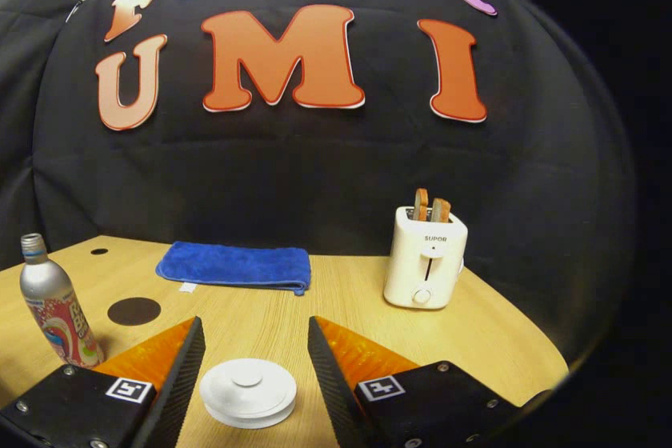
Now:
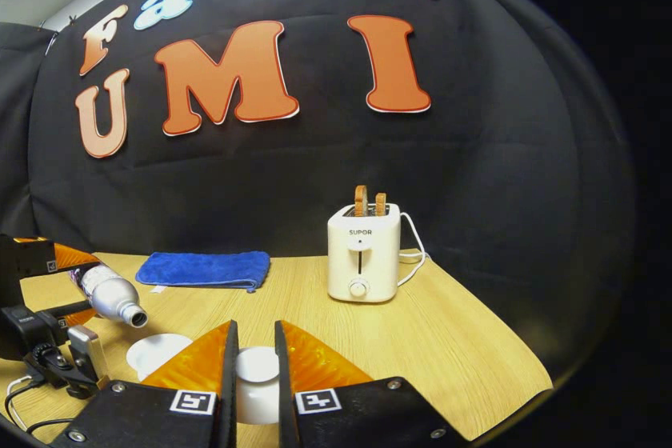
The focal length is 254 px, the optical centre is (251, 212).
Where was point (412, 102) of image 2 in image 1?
[470, 112]
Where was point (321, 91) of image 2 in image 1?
[387, 86]
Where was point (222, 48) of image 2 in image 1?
[284, 25]
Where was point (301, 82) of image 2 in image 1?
[367, 73]
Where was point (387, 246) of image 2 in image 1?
[456, 254]
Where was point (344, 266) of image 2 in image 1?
[412, 271]
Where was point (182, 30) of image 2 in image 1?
[235, 2]
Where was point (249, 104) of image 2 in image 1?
[310, 87]
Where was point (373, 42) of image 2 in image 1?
[440, 46]
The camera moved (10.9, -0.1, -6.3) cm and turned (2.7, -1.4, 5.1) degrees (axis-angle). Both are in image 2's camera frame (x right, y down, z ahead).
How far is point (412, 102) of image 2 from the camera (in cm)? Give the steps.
Same point in image 1: (470, 112)
Lens distortion: too large to triangulate
Estimated depth: about 41.0 cm
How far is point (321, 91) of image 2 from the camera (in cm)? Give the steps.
Same point in image 1: (387, 86)
Lens distortion: too large to triangulate
Estimated depth: about 46.9 cm
